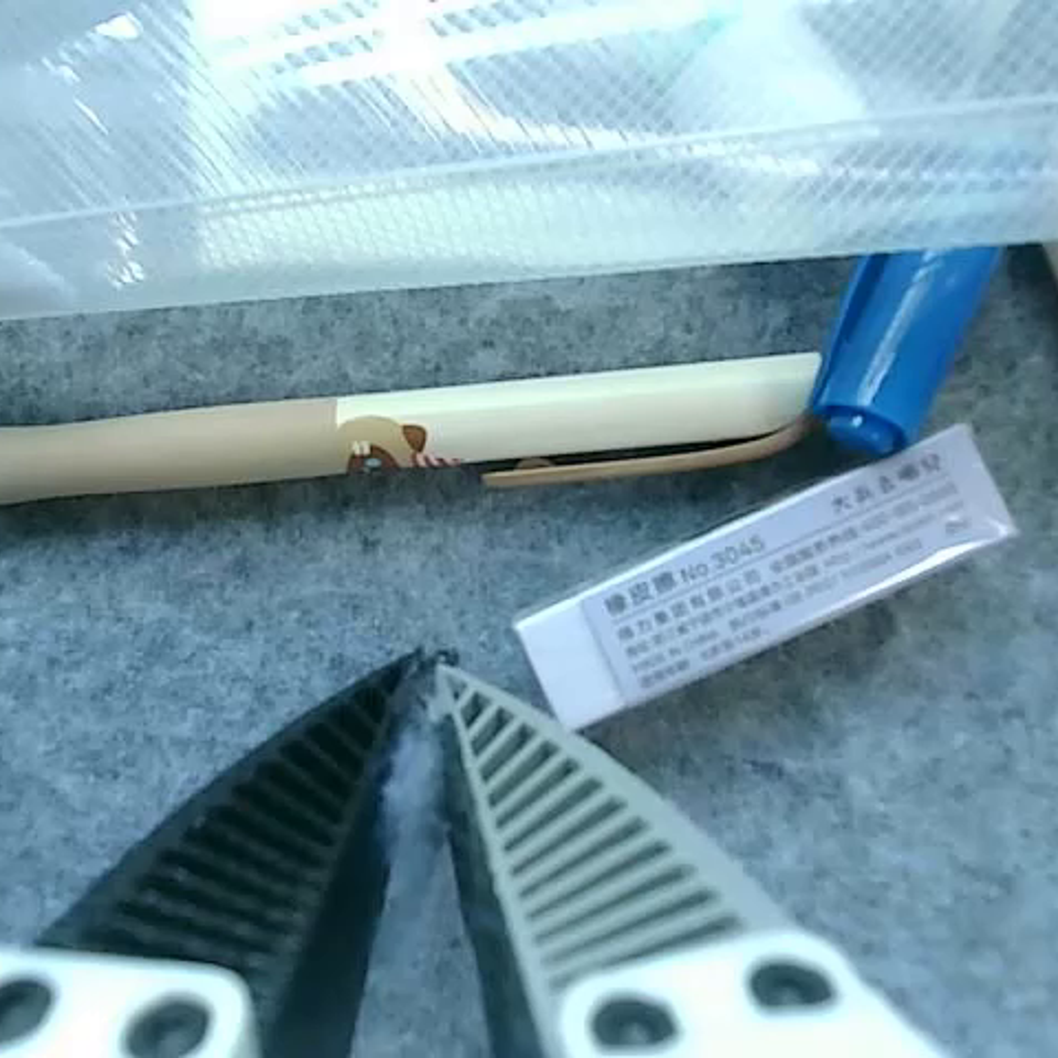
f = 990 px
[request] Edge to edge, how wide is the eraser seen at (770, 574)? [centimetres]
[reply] 1.6cm
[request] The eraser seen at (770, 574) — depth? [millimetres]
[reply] 123mm
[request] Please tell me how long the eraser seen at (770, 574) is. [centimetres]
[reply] 6.1cm
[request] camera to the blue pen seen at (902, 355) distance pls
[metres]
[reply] 0.125m
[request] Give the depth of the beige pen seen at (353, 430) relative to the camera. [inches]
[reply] 5.2in
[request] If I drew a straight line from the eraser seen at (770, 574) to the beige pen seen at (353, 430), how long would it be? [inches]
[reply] 2.2in
